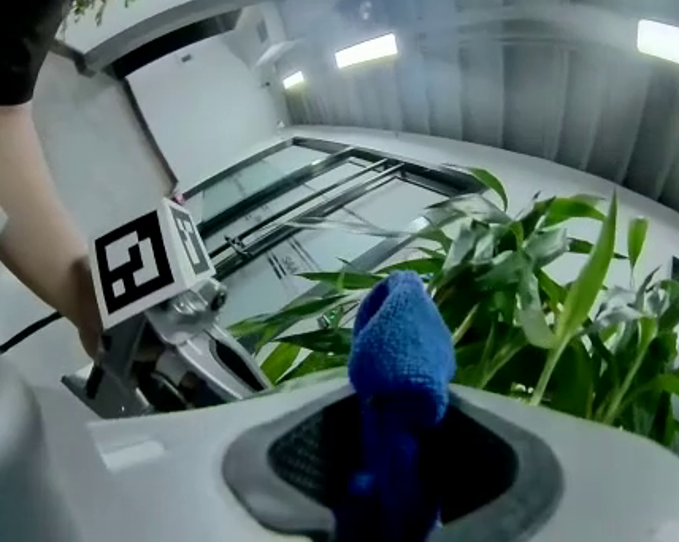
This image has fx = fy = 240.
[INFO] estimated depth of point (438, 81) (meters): 1.9
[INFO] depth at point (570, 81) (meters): 0.9
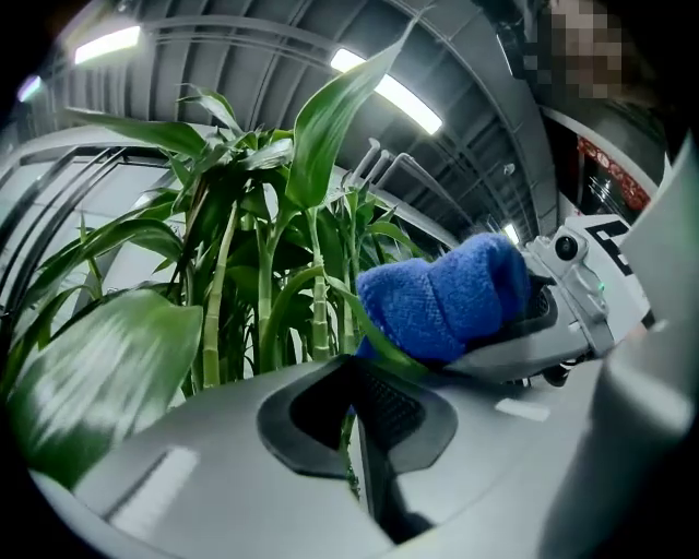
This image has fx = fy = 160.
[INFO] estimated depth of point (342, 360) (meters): 0.1
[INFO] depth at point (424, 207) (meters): 2.4
